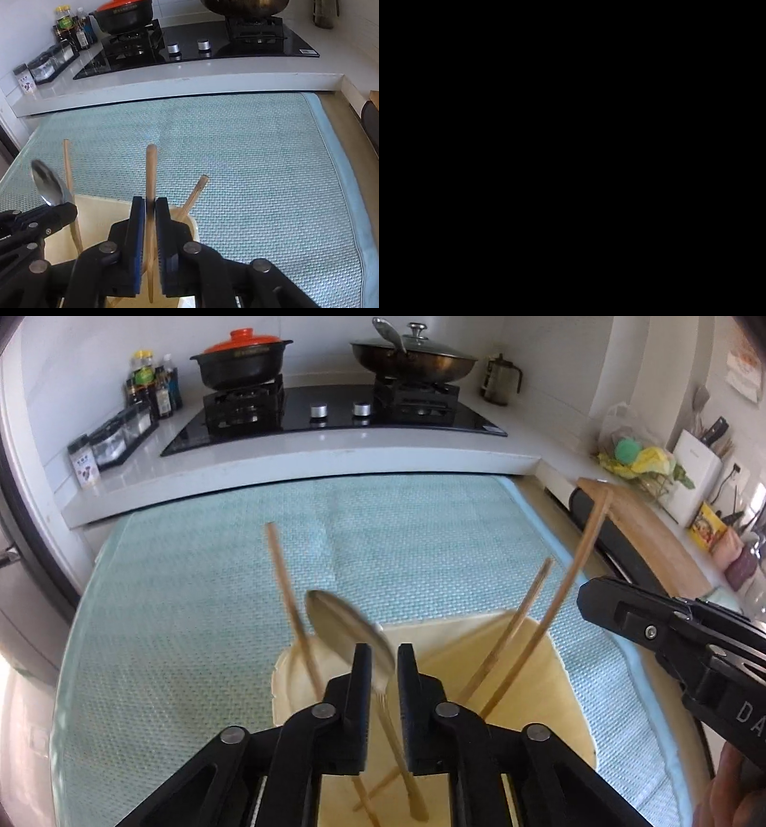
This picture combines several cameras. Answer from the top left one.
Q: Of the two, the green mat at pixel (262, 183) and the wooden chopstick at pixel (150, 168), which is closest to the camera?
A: wooden chopstick
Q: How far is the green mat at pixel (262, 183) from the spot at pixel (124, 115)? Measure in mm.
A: 355
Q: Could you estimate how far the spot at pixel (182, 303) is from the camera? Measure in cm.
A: 13.6
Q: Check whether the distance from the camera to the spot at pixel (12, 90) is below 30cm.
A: no
